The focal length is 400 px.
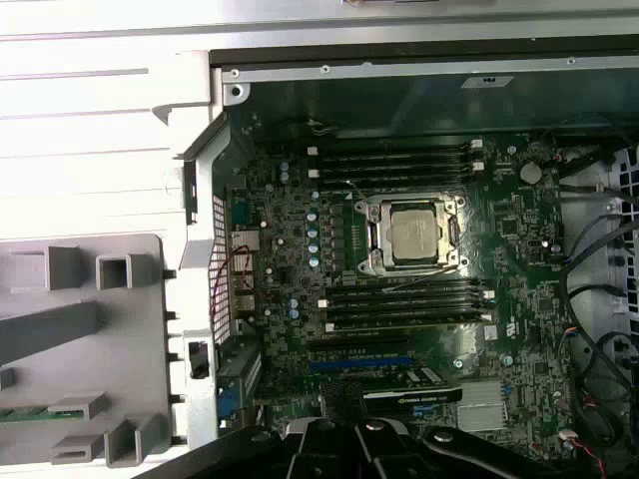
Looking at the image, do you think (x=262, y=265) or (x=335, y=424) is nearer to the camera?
(x=335, y=424)

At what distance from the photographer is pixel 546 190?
1.204 ft

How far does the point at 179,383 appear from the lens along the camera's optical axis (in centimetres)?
37.6

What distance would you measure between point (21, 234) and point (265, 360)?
25.9 cm

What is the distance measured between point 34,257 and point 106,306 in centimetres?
7.5

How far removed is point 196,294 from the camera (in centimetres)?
24.0

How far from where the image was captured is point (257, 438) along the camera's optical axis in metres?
0.107

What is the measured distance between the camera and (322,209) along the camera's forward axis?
0.361 metres

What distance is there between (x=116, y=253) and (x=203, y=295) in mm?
166

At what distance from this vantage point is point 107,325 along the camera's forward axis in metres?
0.371

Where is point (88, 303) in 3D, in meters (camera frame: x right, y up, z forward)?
(-0.211, -0.056, 0.362)

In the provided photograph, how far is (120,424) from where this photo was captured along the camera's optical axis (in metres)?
0.348

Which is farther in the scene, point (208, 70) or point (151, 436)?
point (151, 436)

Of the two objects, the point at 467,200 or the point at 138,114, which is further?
the point at 467,200

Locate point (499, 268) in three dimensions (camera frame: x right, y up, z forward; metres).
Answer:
(0.167, -0.023, 0.363)

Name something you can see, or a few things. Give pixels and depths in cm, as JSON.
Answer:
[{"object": "green motherboard", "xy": [519, 259], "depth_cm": 36.3}]

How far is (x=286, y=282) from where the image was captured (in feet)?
1.178

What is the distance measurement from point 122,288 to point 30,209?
0.106m
